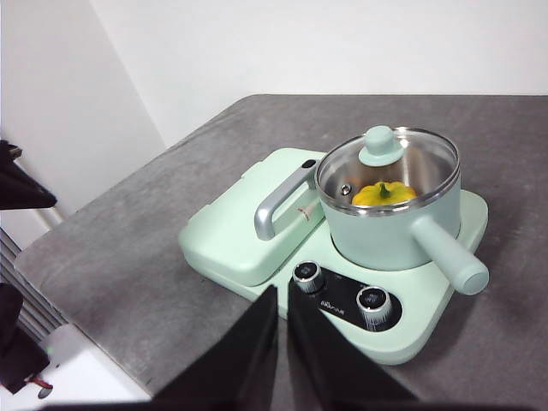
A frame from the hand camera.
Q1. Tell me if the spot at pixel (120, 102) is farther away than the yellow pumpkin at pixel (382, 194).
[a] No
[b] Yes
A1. b

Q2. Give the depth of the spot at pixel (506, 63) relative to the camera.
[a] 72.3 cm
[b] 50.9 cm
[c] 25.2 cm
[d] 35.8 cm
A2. a

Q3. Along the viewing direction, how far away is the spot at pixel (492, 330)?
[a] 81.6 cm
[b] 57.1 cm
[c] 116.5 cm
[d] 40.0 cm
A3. d

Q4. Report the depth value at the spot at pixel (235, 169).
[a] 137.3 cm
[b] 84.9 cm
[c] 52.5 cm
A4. b

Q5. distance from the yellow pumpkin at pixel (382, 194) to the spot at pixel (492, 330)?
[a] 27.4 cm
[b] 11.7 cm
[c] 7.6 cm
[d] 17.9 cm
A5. d

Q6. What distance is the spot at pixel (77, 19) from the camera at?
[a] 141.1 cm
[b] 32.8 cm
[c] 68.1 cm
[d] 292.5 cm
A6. a

